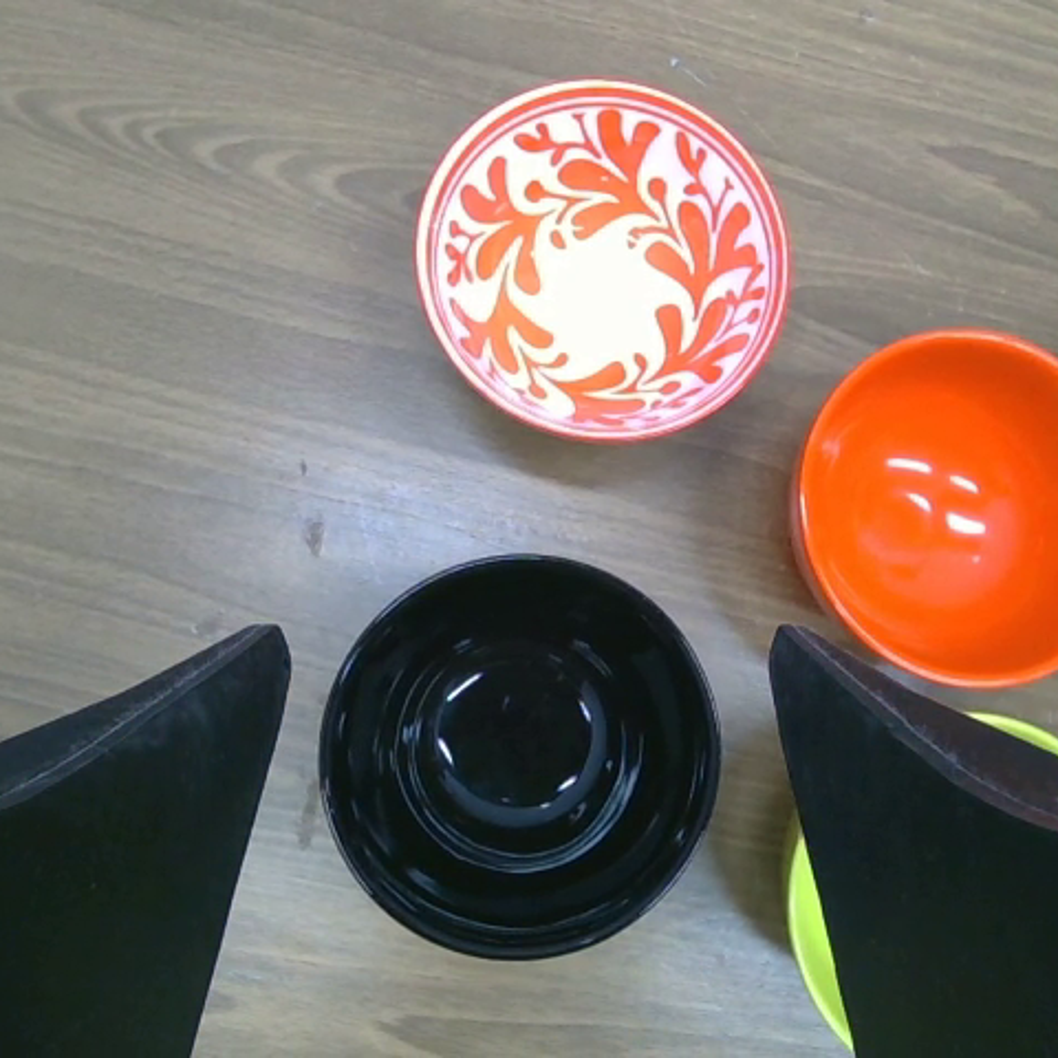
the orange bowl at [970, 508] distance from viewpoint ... 29 cm.
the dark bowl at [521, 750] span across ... 11 cm.
